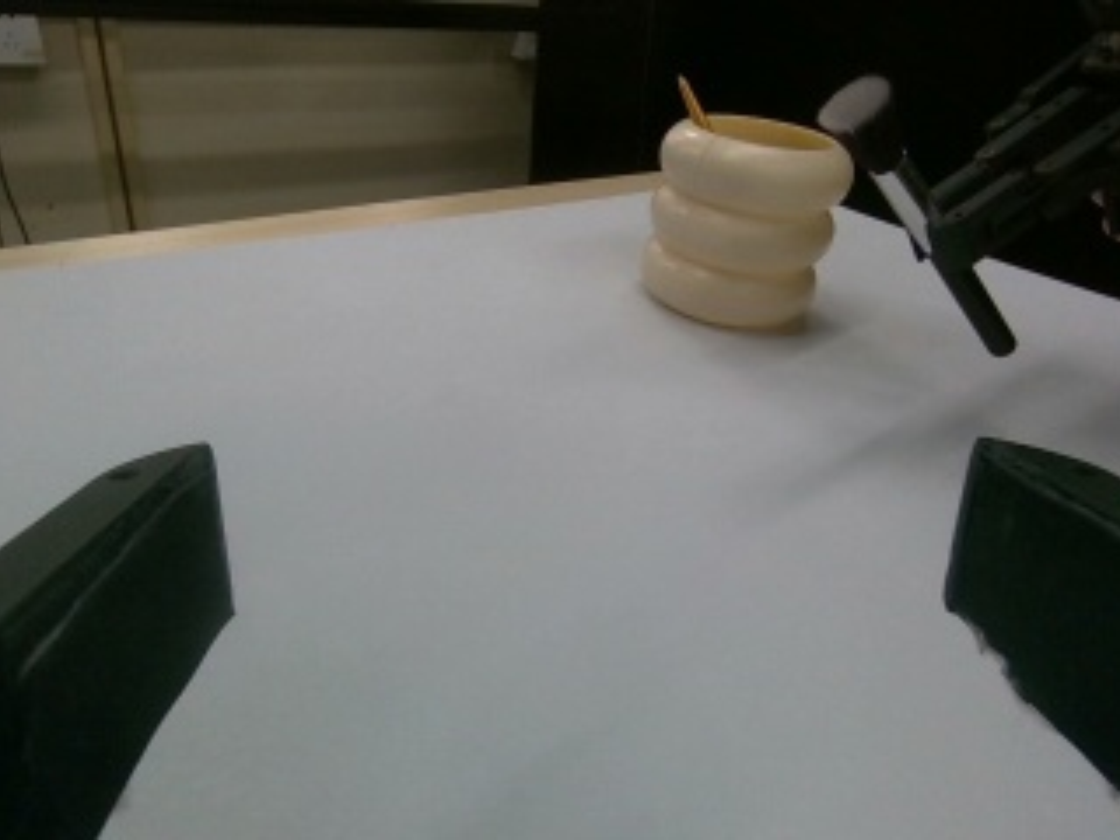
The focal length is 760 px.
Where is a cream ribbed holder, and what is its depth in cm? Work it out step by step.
Location: (754, 173)
Opposite edges: (651, 206), (831, 237)
Span in the image = √((831 − 651)² + (237 − 206)²) = 183 px
True span ≈ 9.7 cm
Depth = focal length × true span ÷ span in the image = 760 × 9.7 ÷ 183 = 40.3 cm
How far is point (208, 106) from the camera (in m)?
1.435
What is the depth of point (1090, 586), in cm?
7.7
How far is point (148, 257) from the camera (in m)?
0.428
